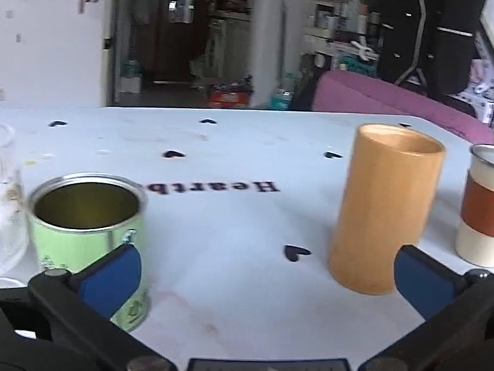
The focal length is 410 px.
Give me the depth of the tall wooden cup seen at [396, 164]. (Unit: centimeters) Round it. 26 cm
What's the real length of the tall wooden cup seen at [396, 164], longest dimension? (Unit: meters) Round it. 0.13 m
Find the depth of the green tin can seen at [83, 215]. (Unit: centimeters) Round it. 24 cm
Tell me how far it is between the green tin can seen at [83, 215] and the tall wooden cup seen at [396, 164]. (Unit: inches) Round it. 8 in
